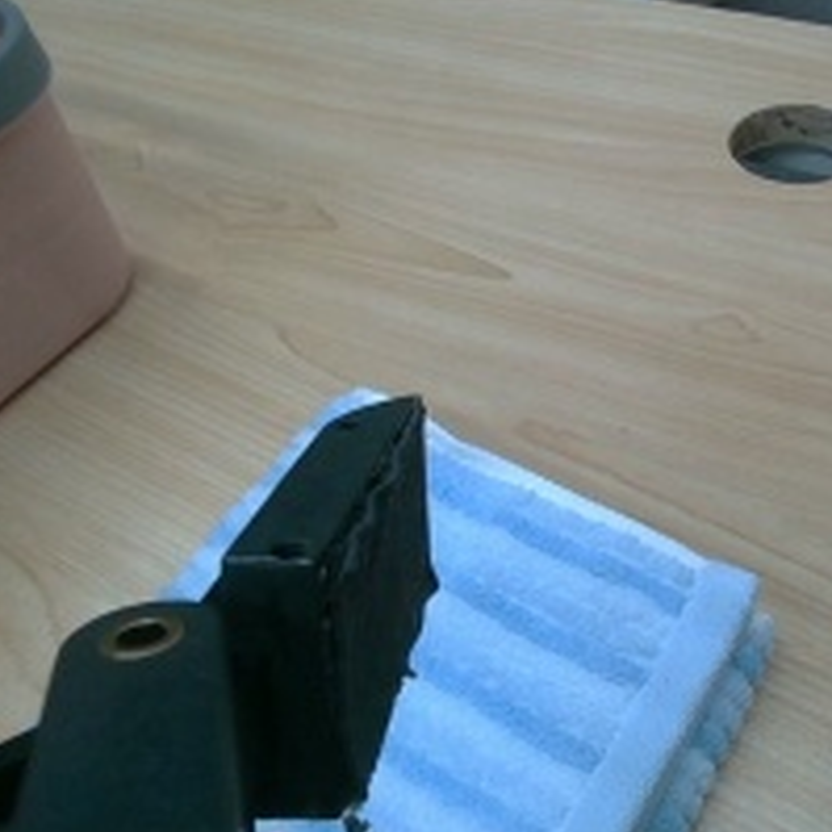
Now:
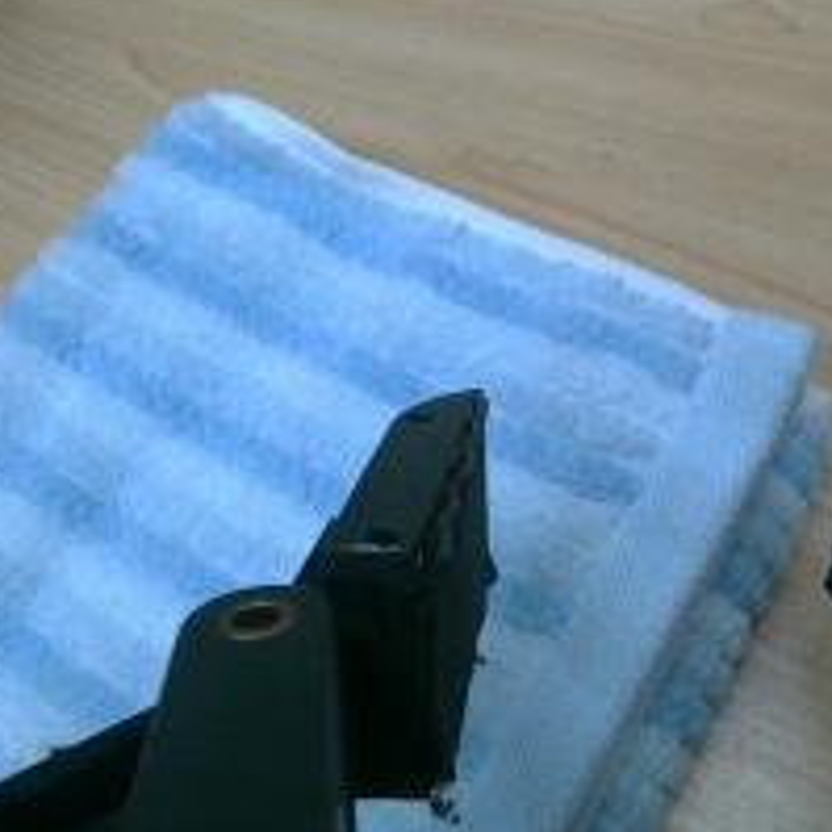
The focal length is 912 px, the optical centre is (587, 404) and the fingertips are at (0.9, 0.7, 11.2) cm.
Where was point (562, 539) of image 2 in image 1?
[597, 709]
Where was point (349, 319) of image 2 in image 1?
[456, 553]
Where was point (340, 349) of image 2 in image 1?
[450, 573]
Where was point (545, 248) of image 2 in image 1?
[587, 511]
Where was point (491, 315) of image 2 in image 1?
[551, 555]
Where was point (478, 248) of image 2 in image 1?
[543, 509]
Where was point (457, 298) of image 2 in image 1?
[529, 542]
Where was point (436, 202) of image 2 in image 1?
[515, 476]
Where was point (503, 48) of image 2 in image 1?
[552, 342]
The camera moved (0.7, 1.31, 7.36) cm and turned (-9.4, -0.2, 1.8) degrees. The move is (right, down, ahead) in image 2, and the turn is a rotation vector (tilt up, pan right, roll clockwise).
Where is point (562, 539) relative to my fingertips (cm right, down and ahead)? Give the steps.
In image 1: (597, 709)
Lens distortion: small
Corrected for the turn = (597, 709) rotated by (9.4, 0.2, -1.8) degrees = (607, 549)
Shift in x = 607 - 562 = 45 px
Pixels from centre = 607 - 587 = 20 px
Depth = (focal length × move right - pixels from centre × move ahead) / shift = (912 × 0.7 - 20 × 7.36) / 45 = (638.4 - 147.2) / 45 = 491.2 / 45 = 10.9 cm
Right of the camera = (x - centre x) × depth / focal length = (562 - 587) × 10.9 / 912 = -0.3 cm
Down from the camera = (y - centre y) × depth / focal length = (539 - 404) × 10.9 / 912 = 1.6 cm
From the fingertips = (right, down, depth) - fingertips = (-0.3, 1.6, 10.9) - (0.9, 0.7, 11.2) = (-1.2, 0.9, -0.3) cm
Is that point where the fingertips would close? yes
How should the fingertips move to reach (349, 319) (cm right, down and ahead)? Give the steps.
In image 1: (456, 553)
Lens distortion: small
Corrected for the turn = (456, 553) rotated by (9.4, 0.2, -1.8) degrees = (463, 406)
Shift in x = 463 - 349 = 114 px
Pixels from centre = 463 - 587 = -124 px
Depth = (focal length × move right - pixels from centre × move ahead) / shift = (912 × 0.7 - (-124) × 7.36) / 114 = (638.4 - (-912.64)) / 114 = 1551.04 / 114 = 13.6 cm
Right of the camera = (x - centre x) × depth / focal length = (349 - 587) × 13.6 / 912 = -3.5 cm
Down from the camera = (y - centre y) × depth / focal length = (319 - 404) × 13.6 / 912 = -1.3 cm
From the fingertips = (right, down, depth) - fingertips = (-3.5, -1.3, 13.6) - (0.9, 0.7, 11.2) = (-4.4, -2.0, 2.4) cm
Is that point where the fingertips would close? no
